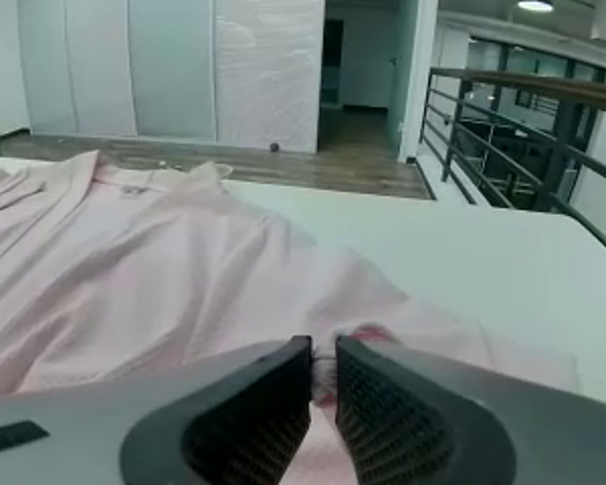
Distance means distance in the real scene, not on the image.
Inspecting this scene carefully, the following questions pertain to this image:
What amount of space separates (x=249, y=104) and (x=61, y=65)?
276.5cm

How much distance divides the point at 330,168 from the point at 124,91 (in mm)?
2681

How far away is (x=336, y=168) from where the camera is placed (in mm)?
2795

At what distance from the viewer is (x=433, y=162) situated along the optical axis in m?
2.739

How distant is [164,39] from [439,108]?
304.7 cm

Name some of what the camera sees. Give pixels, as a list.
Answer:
- robe (75, 269)

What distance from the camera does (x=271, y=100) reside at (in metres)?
2.933

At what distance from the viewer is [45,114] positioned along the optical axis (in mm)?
3430

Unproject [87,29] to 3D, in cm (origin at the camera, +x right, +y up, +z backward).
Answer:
(-269.7, 246.9, -275.2)

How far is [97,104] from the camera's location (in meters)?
3.247

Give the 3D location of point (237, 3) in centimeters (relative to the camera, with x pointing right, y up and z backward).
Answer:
(-69.5, 234.8, -245.3)

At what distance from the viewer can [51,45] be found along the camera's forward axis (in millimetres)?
2898

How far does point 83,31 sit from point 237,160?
2727mm

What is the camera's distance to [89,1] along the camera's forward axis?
2.564 metres

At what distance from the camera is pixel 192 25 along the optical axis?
8.612ft
